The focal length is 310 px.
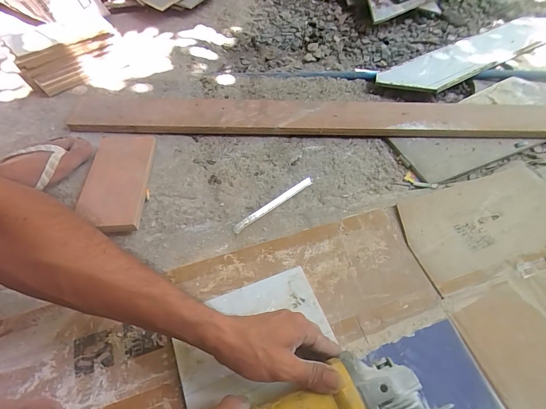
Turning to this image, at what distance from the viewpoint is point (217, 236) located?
20.70 inches

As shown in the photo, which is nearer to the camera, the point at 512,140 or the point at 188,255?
the point at 188,255

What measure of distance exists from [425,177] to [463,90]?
353 millimetres

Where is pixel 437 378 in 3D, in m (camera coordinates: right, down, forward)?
(0.210, 0.223, 0.398)

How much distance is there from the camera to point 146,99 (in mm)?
718

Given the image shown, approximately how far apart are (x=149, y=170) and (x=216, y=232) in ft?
0.568

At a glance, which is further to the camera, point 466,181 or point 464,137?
point 464,137

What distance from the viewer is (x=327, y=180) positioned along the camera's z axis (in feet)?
1.983

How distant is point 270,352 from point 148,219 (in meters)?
0.335

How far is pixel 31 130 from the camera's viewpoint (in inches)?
25.20

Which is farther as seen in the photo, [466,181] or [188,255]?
[466,181]

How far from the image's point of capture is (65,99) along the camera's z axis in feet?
2.285

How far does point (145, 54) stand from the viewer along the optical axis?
2.631 feet

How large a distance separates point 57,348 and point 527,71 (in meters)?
1.176

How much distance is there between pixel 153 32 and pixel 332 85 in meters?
0.524

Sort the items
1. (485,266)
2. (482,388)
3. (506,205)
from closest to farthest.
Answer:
(482,388), (485,266), (506,205)

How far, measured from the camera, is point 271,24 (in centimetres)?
98.2

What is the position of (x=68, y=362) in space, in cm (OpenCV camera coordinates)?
(-26.2, 20.3, 39.8)

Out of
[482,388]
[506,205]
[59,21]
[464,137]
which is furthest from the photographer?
[59,21]

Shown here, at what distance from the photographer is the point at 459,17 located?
1.011 m

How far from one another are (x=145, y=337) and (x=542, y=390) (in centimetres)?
51.0

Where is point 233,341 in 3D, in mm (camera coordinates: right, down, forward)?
(-39, 134, 304)

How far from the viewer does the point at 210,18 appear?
0.956 meters
